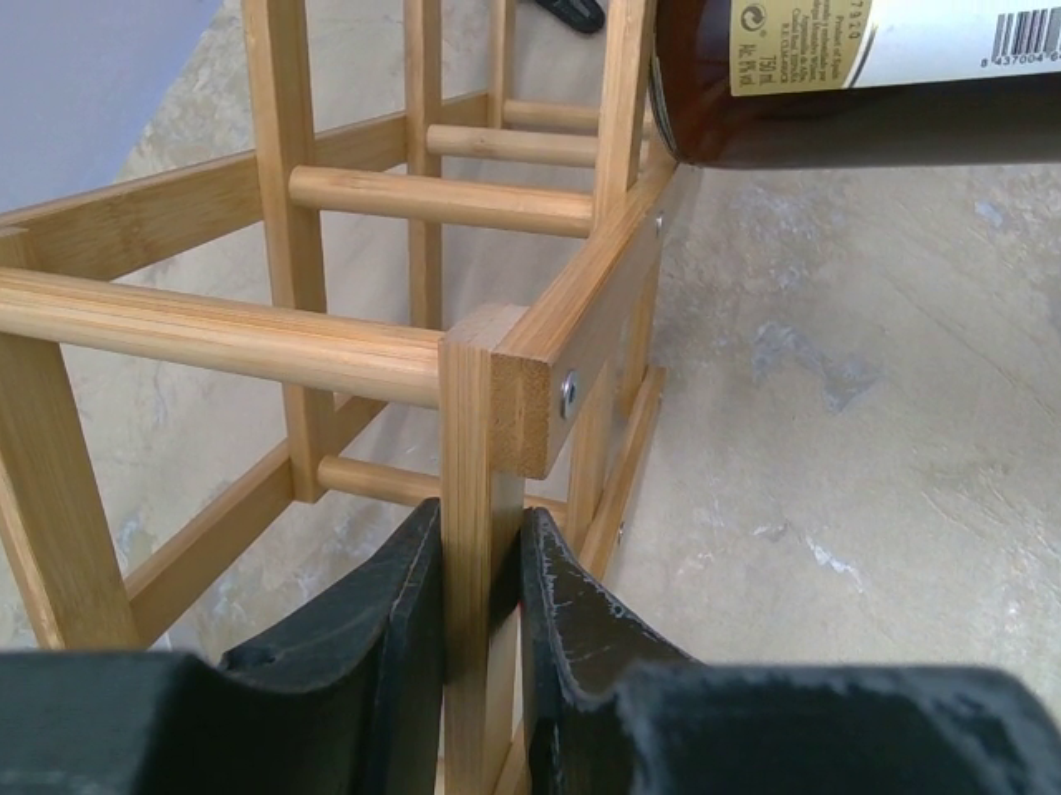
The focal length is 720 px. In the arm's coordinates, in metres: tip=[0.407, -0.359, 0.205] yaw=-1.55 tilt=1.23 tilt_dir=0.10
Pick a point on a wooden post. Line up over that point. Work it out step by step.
Wooden post: at (4, 371)
Going straight down, the gripper lands at: (487, 518)
Gap right in the image ≈ -0.094 m
Gap up in the image ≈ 0.026 m
Image right, in the arm's axes = (cos(yaw), sin(yaw)) = (cos(-1.55), sin(-1.55)) = (0.021, -1.000)
Image up, in the arm's axes = (-sin(yaw), cos(yaw)) = (1.000, 0.021)
Move = gap right × image right + gap up × image up = -0.094 × (0.021, -1.000) + 0.026 × (1.000, 0.021) = (0.024, 0.095) m
Target = tip + move = (0.407, -0.359) + (0.024, 0.095) = (0.431, -0.264) m
Distance to move = √(0.024² + 0.095²) = 0.098 m
Lined up before the move (within 0.02 m)? 0.098 ≥ 0.02, so no
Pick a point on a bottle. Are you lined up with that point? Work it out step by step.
Bottle: at (799, 83)
Going straight down, the gripper lands at: (487, 518)
Gap right in the image ≈ 0.076 m
Gap up in the image ≈ 0.109 m
Image right, in the arm's axes = (cos(yaw), sin(yaw)) = (cos(-1.55), sin(-1.55)) = (0.021, -1.000)
Image up, in the arm's axes = (-sin(yaw), cos(yaw)) = (1.000, 0.021)
Move = gap right × image right + gap up × image up = 0.076 × (0.021, -1.000) + 0.109 × (1.000, 0.021) = (0.111, -0.074) m
Target = tip + move = (0.407, -0.359) + (0.111, -0.074) = (0.518, -0.433) m
Distance to move = √(0.111² + (-0.074)²) = 0.133 m
Lined up (within 0.02 m)? 0.133 ≥ 0.02, so no
